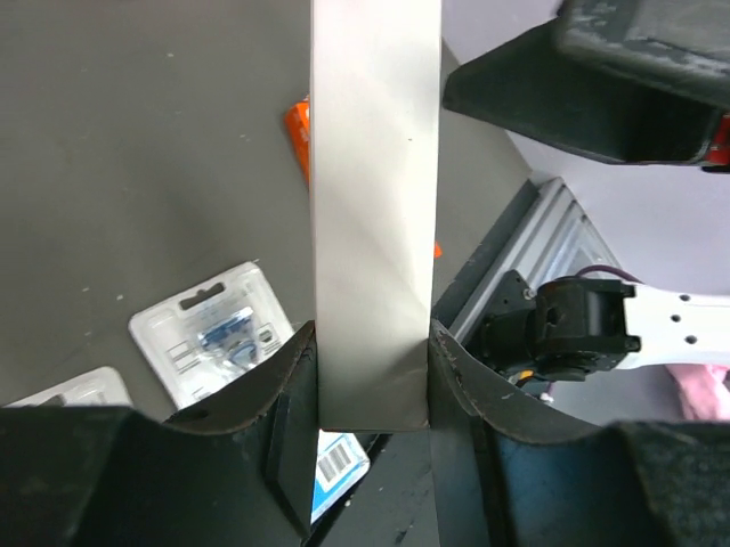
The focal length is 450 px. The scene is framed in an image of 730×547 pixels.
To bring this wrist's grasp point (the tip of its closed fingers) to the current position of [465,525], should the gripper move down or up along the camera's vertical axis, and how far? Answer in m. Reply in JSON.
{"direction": "down", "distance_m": 0.025}

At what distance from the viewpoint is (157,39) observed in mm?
360

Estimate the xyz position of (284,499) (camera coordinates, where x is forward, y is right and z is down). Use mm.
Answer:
(82, -16, 42)

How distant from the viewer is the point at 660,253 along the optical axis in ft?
2.14

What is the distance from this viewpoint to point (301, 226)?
15.59 inches

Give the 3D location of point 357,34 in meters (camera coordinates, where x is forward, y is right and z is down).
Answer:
(0.107, -0.003, -0.058)

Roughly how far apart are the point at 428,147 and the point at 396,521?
0.36m

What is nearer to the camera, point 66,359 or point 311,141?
point 311,141

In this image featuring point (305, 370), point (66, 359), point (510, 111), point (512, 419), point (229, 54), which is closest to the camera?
point (512, 419)

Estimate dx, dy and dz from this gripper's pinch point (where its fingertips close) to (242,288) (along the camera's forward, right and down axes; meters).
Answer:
(0.200, -0.102, -0.008)

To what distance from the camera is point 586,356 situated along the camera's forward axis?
0.37 meters

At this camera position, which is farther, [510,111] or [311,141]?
[510,111]

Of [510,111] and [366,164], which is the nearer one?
[366,164]

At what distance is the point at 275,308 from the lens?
1.181ft

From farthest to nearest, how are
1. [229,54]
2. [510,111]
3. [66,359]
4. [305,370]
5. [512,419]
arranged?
[229,54]
[66,359]
[510,111]
[305,370]
[512,419]

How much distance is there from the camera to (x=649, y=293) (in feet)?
1.20

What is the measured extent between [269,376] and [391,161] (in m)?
0.06

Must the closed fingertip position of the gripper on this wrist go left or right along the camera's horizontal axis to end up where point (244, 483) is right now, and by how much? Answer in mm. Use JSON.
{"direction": "left", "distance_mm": 18}

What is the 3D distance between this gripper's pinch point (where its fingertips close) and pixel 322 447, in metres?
0.23

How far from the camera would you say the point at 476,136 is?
576 millimetres

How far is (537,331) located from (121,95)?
0.39 m

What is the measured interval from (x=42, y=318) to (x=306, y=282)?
18.7 centimetres

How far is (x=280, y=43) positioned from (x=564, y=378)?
0.41 metres

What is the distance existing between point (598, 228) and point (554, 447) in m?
0.73

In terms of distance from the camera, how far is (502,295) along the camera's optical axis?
51.2cm

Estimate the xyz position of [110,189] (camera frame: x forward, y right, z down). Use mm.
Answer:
(314, -185, -60)

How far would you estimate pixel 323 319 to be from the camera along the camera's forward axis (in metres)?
0.12
